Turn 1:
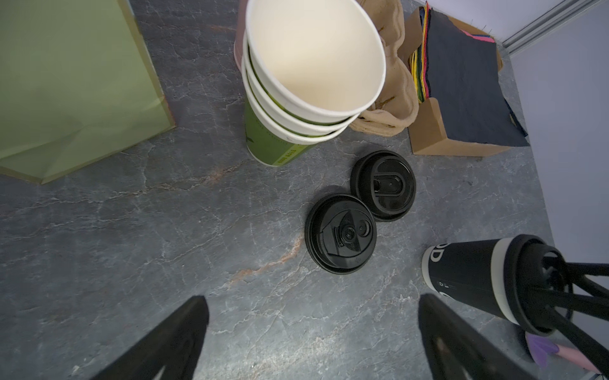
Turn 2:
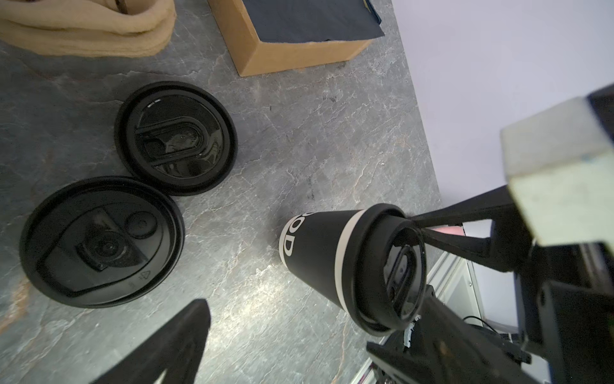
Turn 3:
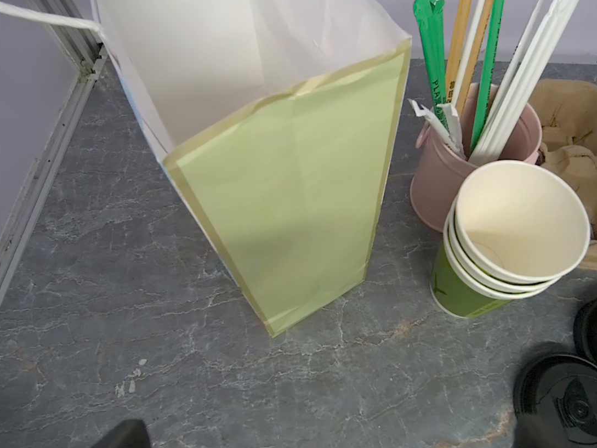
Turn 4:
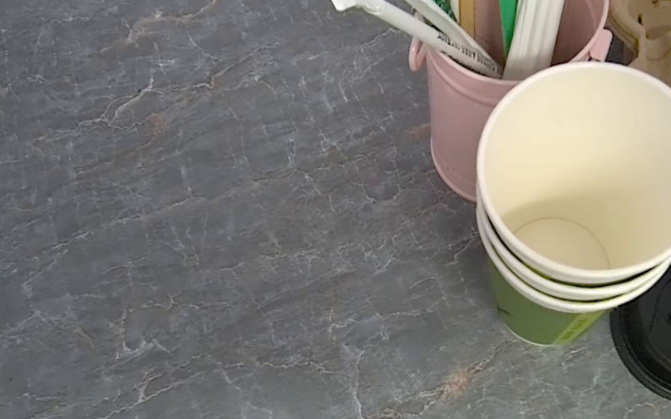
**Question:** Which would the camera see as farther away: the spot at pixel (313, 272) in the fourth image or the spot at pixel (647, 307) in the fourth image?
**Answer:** the spot at pixel (313, 272) in the fourth image

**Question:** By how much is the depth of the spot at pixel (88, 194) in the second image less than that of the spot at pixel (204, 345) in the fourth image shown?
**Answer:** 0.225 meters

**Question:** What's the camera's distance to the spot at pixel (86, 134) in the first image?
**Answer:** 0.156 meters

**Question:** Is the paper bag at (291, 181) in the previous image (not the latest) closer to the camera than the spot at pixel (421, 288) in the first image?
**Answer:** yes

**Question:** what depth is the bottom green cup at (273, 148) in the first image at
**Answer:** 0.184 meters

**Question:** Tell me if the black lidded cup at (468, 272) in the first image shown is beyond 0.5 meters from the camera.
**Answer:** no

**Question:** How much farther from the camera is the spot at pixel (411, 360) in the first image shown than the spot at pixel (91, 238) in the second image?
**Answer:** 0.133 meters

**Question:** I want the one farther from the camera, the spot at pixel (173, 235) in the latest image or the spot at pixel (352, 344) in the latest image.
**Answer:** the spot at pixel (173, 235) in the latest image

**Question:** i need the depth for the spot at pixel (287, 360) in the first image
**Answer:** 0.219 meters

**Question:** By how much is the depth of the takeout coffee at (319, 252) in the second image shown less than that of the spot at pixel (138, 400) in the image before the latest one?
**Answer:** 0.185 meters

